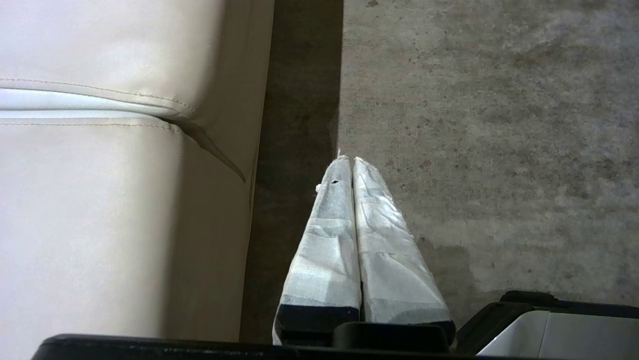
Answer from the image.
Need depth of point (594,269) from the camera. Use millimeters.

I'd say 620 mm.

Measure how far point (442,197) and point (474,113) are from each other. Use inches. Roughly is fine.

Estimated: 8 in.

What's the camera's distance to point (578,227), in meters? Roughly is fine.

Close to 0.64 m.

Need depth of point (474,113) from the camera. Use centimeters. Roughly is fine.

70 cm from the camera.

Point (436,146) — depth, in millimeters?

Looks like 684 mm.

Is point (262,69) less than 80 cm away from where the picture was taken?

yep

